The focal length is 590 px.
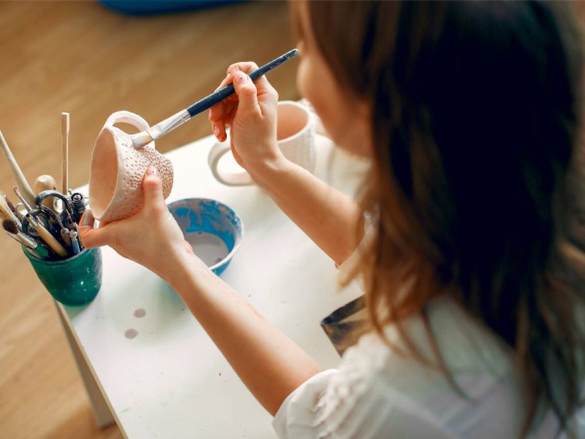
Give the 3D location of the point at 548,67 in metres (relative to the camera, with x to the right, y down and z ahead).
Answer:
(0.17, -0.10, 0.39)

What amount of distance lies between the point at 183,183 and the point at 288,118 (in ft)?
0.58

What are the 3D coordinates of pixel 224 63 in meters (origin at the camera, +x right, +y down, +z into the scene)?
(-0.21, -0.48, 1.83)

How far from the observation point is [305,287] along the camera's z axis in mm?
722

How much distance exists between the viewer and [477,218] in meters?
0.44

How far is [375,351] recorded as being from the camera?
484 mm

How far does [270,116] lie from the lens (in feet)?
2.30

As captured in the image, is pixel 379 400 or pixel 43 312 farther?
pixel 43 312

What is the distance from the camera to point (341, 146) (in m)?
0.49

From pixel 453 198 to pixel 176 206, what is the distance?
0.42m

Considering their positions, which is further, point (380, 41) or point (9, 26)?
point (9, 26)

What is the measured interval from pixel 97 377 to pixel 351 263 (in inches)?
11.9

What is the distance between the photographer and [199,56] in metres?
1.85

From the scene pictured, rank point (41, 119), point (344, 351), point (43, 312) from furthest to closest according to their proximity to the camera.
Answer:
point (41, 119), point (43, 312), point (344, 351)

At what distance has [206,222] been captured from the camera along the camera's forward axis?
0.77 m

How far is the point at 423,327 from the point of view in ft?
1.53

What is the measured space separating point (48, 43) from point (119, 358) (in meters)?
1.56

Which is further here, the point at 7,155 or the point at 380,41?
the point at 7,155

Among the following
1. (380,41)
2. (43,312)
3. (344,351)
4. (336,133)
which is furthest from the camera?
(43,312)

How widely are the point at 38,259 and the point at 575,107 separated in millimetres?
543

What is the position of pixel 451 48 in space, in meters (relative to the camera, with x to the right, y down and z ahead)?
(0.10, -0.11, 0.38)

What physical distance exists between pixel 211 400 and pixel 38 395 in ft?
2.43

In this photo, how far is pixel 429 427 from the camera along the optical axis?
0.46 metres
